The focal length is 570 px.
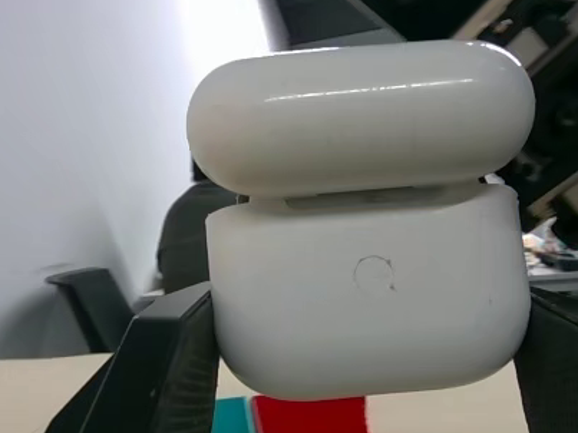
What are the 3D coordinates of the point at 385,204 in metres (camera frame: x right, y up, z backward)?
(0.015, 0.002, -0.088)

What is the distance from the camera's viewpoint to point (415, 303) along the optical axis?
84 millimetres

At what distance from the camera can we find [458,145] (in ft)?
0.262

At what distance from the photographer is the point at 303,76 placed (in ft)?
0.266

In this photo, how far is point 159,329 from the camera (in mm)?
80

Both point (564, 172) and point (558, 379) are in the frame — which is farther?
point (564, 172)

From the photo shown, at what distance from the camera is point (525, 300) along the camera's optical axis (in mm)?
87

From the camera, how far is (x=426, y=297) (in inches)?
3.29

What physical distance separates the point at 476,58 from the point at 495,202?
0.88 inches

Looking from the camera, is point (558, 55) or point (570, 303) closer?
point (570, 303)

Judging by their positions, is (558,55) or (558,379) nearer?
(558,379)

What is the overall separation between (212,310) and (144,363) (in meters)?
0.023

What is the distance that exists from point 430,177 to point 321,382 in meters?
0.036

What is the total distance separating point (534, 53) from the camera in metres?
0.137

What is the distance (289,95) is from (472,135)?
0.026 meters

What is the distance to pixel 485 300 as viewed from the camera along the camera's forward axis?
0.083 meters

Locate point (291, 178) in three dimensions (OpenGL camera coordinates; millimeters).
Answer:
(1, 5, -83)

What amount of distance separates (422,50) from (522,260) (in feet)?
0.121

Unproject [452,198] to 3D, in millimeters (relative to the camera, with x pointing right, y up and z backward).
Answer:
(26, 3, -87)

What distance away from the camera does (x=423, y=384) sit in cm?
8.7
